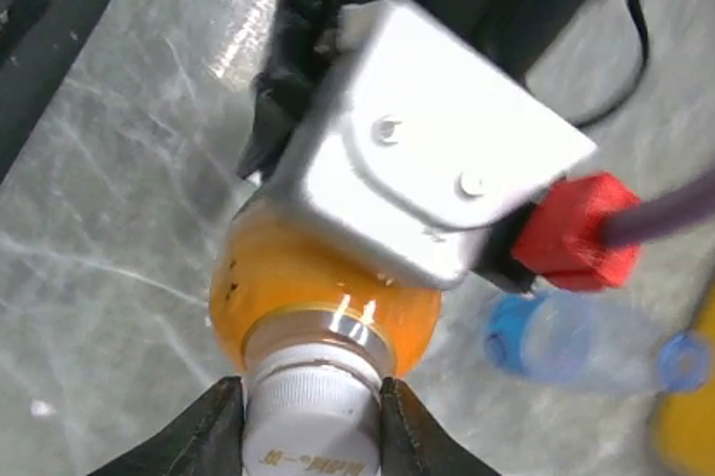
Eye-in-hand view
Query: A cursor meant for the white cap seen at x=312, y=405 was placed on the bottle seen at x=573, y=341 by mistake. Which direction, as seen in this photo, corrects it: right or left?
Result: left
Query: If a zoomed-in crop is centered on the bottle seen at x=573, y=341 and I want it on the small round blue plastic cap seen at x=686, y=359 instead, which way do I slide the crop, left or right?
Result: right
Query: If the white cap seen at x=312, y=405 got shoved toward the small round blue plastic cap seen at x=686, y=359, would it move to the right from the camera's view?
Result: yes
